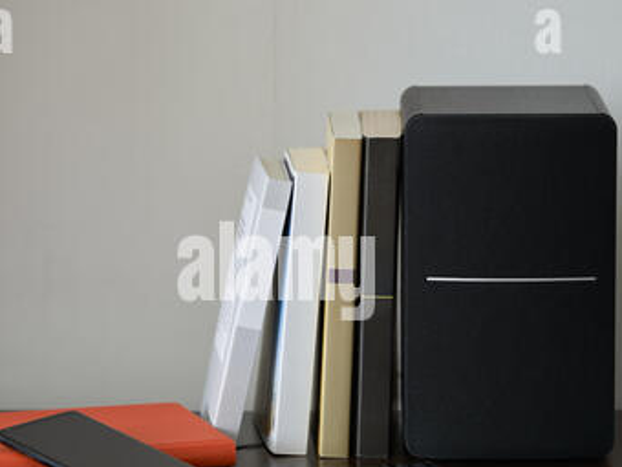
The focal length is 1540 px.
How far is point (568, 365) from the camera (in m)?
1.03
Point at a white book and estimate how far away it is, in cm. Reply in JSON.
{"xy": [297, 310], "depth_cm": 105.0}
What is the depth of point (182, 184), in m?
1.23
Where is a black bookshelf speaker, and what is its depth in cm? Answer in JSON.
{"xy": [509, 273], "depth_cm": 102.6}
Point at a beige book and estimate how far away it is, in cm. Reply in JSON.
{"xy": [339, 284], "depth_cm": 104.6}
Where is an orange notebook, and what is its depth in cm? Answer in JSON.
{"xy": [8, 466], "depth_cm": 97.9}
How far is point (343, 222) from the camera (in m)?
1.04
